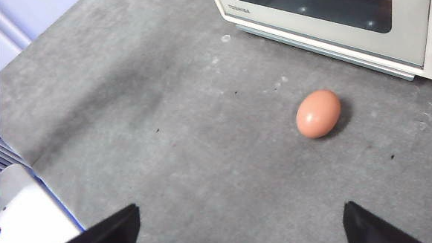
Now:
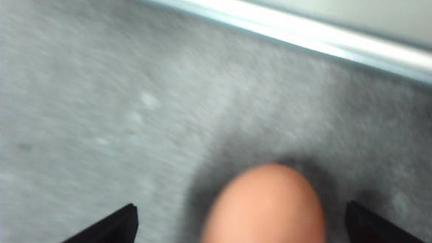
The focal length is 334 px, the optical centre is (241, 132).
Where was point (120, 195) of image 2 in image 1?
[268, 107]
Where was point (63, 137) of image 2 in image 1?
[250, 89]
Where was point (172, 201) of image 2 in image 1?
[287, 110]
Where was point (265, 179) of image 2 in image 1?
[322, 92]
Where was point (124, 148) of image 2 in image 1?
[272, 93]
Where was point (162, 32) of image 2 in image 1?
[294, 57]
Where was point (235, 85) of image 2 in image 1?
[319, 75]
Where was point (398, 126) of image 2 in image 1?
[379, 91]
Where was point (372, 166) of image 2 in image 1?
[365, 103]
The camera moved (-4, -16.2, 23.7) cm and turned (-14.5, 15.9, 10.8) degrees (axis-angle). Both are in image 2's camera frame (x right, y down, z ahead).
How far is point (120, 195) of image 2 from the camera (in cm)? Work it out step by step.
Same point in image 1: (268, 107)
Lens distortion: small
Corrected for the turn = (268, 107) rotated by (14.5, -15.9, -10.8) degrees = (159, 21)
Parallax in y = 21 - 195 = -174 px
Pixels from centre = 21 - 132 = -111 px
Depth = (focal length × move down - pixels from centre × move ahead) / parallax = (334 × (-16.2) - (-111) × 23.7) / (-174) = (-5410.8 - (-2630.7)) / (-174) = -2780.1 / (-174) = 16.0 cm
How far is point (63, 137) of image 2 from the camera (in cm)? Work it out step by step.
Same point in image 1: (250, 89)
Lens distortion: small
Corrected for the turn = (250, 89) rotated by (14.5, -15.9, -10.8) degrees = (135, 3)
Parallax in y = 3 - 137 = -134 px
Pixels from centre = 3 - 132 = -129 px
Depth = (focal length × move down - pixels from centre × move ahead) / parallax = (334 × (-16.2) - (-129) × 23.7) / (-134) = (-5410.8 - (-3057.3)) / (-134) = -2353.5 / (-134) = 17.6 cm
